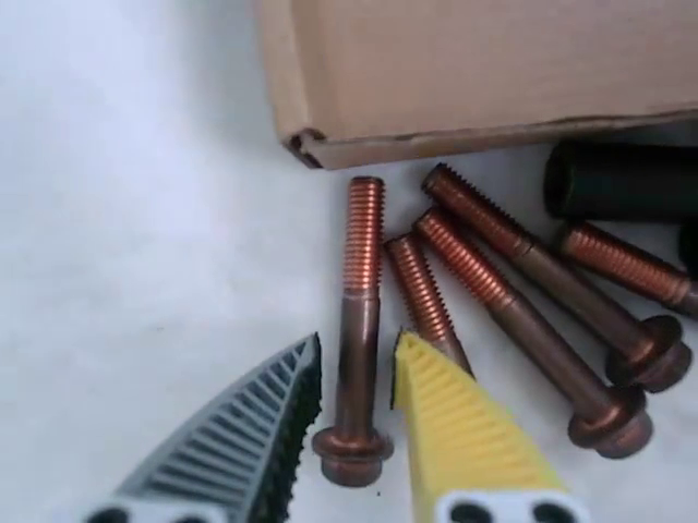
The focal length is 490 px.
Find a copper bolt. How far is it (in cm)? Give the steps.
Position in the image: (360, 293)
Opposite edges: (345, 238), (354, 487)
Apparent span = √((354 − 345)² + (487 − 238)²) = 249 px
Physical span ≈ 6.3 cm
Distance from the camera = focal length × physical span / apparent span = 490 × 6.3 / 249 = 12.4 cm
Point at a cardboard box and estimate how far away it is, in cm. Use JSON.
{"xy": [491, 65], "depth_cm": 12.9}
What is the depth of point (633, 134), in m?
0.129
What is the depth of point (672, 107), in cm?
12.6
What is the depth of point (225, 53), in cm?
13.4
